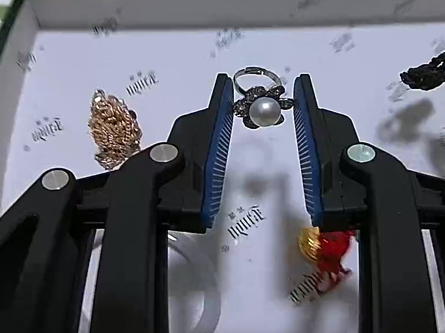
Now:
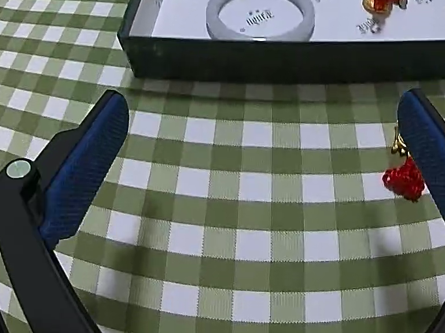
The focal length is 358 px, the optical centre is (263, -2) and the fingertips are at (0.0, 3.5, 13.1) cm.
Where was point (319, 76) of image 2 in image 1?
out of view
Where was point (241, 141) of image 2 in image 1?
out of view
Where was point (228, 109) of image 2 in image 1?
out of view
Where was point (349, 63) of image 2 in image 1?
out of view
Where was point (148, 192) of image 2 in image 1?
out of view
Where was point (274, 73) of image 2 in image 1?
out of view
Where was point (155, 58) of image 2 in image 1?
out of view
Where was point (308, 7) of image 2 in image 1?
[208, 279]
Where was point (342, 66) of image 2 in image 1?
out of view
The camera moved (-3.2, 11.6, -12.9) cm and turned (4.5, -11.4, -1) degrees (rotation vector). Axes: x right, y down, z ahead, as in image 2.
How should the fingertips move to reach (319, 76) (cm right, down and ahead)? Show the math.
Same point in image 1: out of view, so can't triangulate
Estimated depth ≈ 18.8 cm
Right of the camera = (x - centre x) * depth / focal length = (319 - 263) * 18.8 / 358 = 2.9 cm
Down from the camera = (y - centre y) * depth / focal length = (76 - (-2)) * 18.8 / 358 = 4.1 cm
From the fingertips = (right, down, depth) - fingertips = (2.9, 4.1, 18.8) - (0.0, 3.5, 13.1) = (2.9, 0.6, 5.7) cm
Between the fingers? no
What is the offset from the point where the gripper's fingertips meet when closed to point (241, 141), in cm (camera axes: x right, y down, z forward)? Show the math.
Same point in image 1: out of view, so can't triangulate
Estimated depth ≈ 16.5 cm
Right of the camera ≈ -1.1 cm
Down from the camera ≈ 7.1 cm
From the fingertips = (right, down, depth) - fingertips = (-1.1, 7.1, 16.5) - (0.0, 3.5, 13.1) = (-1.1, 3.6, 3.4) cm
Between the fingers? no
